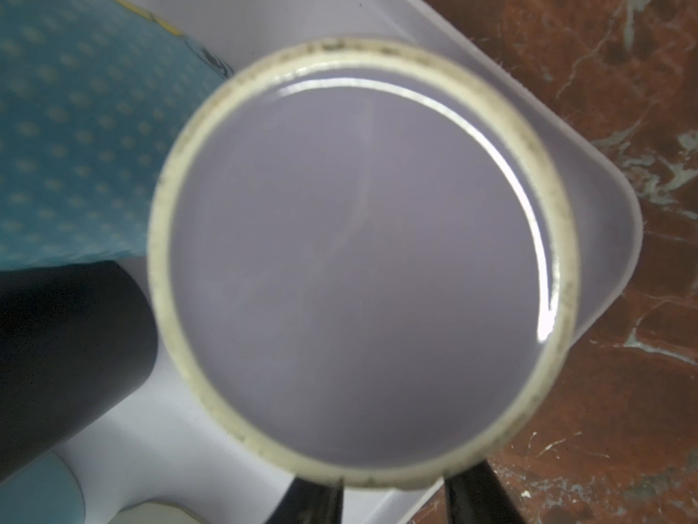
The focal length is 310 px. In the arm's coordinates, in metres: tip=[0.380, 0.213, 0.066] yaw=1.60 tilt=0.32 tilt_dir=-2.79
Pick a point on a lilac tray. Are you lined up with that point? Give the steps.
Lilac tray: pixel (154, 450)
Going straight down, the gripper lands at: (399, 343)
Error right in the picture: about -0.137 m
Error up in the picture: about -0.066 m
Picture right, in the arm's axes = (cos(yaw), sin(yaw)) = (cos(1.60), sin(1.60)) = (-0.029, 1.000)
Picture up, in the arm's axes = (-sin(yaw), cos(yaw)) = (-1.000, -0.029)
Move = error right * picture right + error up * picture up = -0.137 * (-0.029, 1.000) + (-0.066) * (-1.000, -0.029) = (0.070, -0.135) m
Target = tip + move = (0.380, 0.213) + (0.070, -0.135) = (0.450, 0.078) m
Length of the move = sqrt(0.070^2 + (-0.135)^2) = 0.152 m
Lined up (within 0.02 m)? 0.152 >= 0.02, so no
